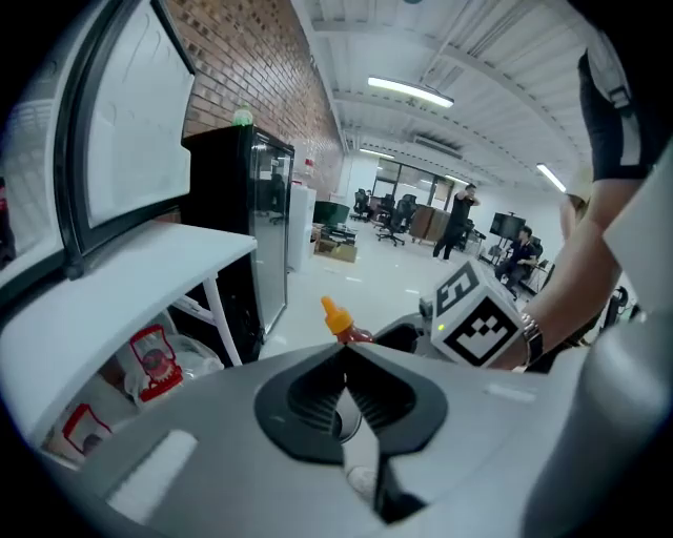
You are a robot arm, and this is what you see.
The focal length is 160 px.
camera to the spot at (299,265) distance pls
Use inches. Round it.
62 inches
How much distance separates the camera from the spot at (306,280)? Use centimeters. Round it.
151 centimeters
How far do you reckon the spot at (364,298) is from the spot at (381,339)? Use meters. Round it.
1.24 meters
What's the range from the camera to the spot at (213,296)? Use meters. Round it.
0.32 meters
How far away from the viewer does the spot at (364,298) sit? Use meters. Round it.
1.45 meters
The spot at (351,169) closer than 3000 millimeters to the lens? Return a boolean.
false
